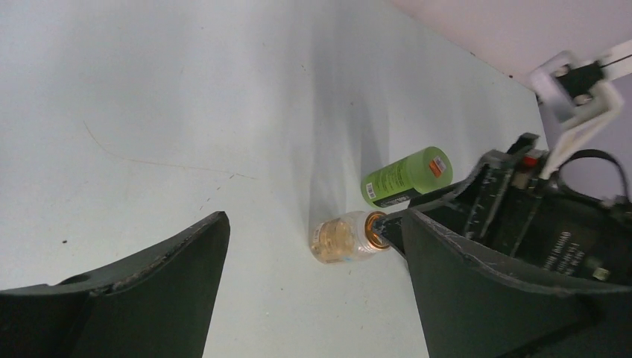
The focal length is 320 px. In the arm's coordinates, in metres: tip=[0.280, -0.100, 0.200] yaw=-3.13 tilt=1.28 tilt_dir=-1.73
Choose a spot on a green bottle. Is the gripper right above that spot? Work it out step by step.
Green bottle: at (417, 174)
Going straight down, the gripper lands at: (215, 262)
Error right in the image ≈ 0.181 m
Error up in the image ≈ 0.093 m
Image right, in the arm's axes = (cos(yaw), sin(yaw)) = (cos(-3.13), sin(-3.13)) = (-1.000, -0.012)
Image up, in the arm's axes = (-sin(yaw), cos(yaw)) = (0.012, -1.000)
Move = error right × image right + error up × image up = 0.181 × (-1.000, -0.012) + 0.093 × (0.012, -1.000) = (-0.180, -0.095) m
Goal = tip + move = (0.280, -0.100) + (-0.180, -0.095) = (0.100, -0.195) m
Length of the move = √((-0.180)² + (-0.095)²) = 0.204 m
Lined up (within 0.02 m)? 0.204 ≥ 0.02, so no
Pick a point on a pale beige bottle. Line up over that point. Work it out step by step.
Pale beige bottle: at (345, 242)
Going straight down, the gripper lands at: (215, 262)
Error right in the image ≈ 0.105 m
Error up in the image ≈ 0.019 m
Image right, in the arm's axes = (cos(yaw), sin(yaw)) = (cos(-3.13), sin(-3.13)) = (-1.000, -0.012)
Image up, in the arm's axes = (-sin(yaw), cos(yaw)) = (0.012, -1.000)
Move = error right × image right + error up × image up = 0.105 × (-1.000, -0.012) + 0.019 × (0.012, -1.000) = (-0.105, -0.020) m
Goal = tip + move = (0.280, -0.100) + (-0.105, -0.020) = (0.175, -0.120) m
Length of the move = √((-0.105)² + (-0.020)²) = 0.107 m
Already lined up (within 0.02 m)? 0.107 ≥ 0.02, so no
